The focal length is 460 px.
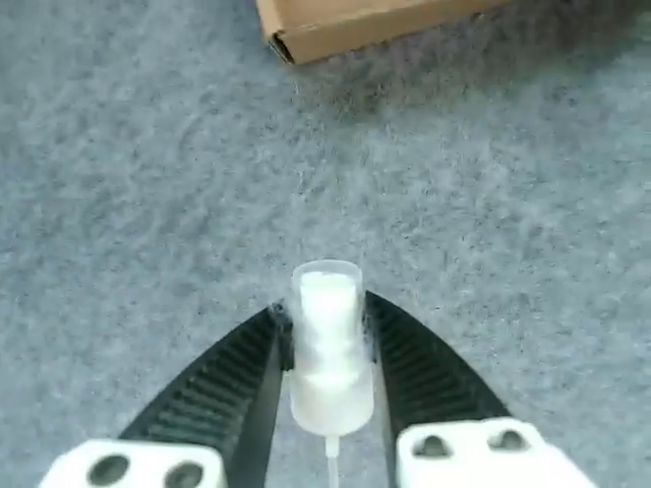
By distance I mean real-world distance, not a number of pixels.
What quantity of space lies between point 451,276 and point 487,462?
0.13 meters

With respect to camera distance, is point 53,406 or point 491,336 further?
point 53,406

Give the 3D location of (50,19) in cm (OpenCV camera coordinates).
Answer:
(-11.7, -9.5, 19.5)

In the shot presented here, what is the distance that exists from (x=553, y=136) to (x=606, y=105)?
0.90 inches

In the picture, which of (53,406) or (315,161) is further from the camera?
(53,406)

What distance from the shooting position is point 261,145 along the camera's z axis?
0.20 m

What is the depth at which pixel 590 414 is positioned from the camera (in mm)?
202

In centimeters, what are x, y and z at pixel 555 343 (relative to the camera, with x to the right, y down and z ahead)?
(9.9, 4.3, 19.8)

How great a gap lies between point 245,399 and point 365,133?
12.9 cm

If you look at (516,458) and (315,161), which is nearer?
(516,458)

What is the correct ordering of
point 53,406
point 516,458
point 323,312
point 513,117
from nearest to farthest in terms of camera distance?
point 516,458
point 323,312
point 513,117
point 53,406

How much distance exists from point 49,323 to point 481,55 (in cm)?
22.6

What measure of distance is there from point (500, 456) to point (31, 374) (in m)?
0.23

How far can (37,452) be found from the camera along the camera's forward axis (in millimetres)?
233

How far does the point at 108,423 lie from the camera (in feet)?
0.74

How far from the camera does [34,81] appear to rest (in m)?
0.20

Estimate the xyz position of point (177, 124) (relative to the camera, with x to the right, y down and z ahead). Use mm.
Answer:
(-63, -51, 197)

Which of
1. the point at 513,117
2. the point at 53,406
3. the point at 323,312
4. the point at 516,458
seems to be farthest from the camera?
the point at 53,406

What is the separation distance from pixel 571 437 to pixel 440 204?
11.9cm

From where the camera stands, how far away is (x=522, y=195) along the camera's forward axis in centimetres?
19.0

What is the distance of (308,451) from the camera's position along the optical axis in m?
0.22

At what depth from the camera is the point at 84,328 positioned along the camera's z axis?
0.716 ft

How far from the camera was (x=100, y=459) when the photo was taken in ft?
0.24
